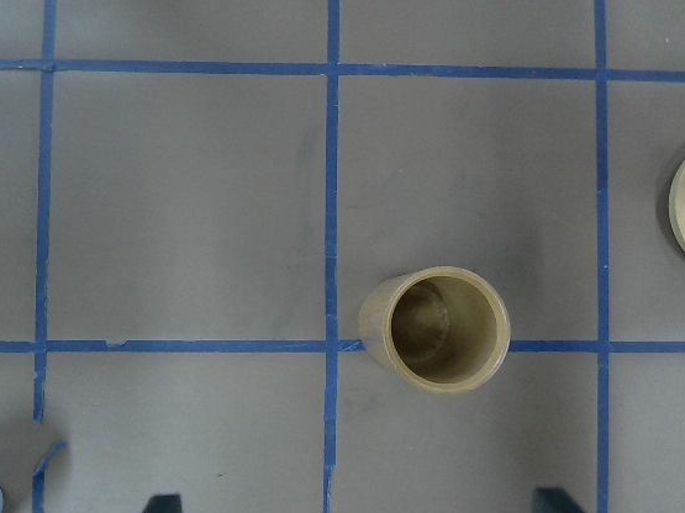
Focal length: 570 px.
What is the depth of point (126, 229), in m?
0.486
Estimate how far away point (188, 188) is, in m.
0.489
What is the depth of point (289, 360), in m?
0.490
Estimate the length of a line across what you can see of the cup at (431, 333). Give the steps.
Actual size ≈ 8.2 cm
Edges: (402, 378), (472, 273)
Size in the image = √((472 − 402)² + (378 − 273)²) = 126 px
